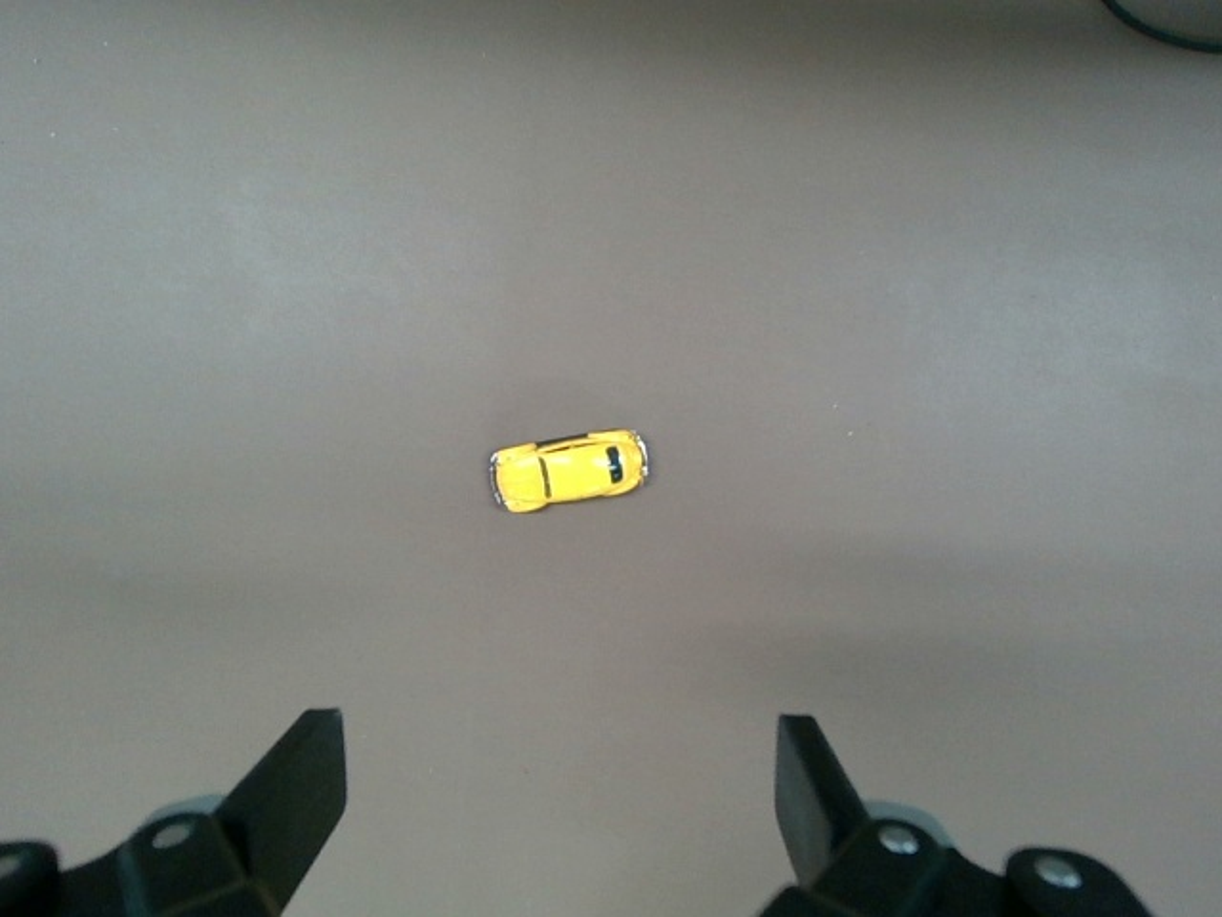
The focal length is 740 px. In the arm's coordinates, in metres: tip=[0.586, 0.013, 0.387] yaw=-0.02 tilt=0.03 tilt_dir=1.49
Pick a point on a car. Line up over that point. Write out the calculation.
Car: at (569, 472)
Spot straight below the gripper: (595, 496)
Gap right in the image: about -0.017 m
Gap up in the image: about 0.022 m
Image right, in the arm's axes = (cos(yaw), sin(yaw)) = (cos(-0.02), sin(-0.02)) = (1.000, -0.020)
Image up, in the arm's axes = (-sin(yaw), cos(yaw)) = (0.020, 1.000)
Move = gap right * image right + gap up * image up = -0.017 * (1.000, -0.020) + 0.022 * (0.020, 1.000) = (-0.017, 0.022) m
Goal = tip + move = (0.586, 0.013) + (-0.017, 0.022) = (0.569, 0.035) m
Length of the move = sqrt((-0.017)^2 + 0.022^2) = 0.028 m
Lined up before the move (within 0.02 m)? 0.028 >= 0.02, so no
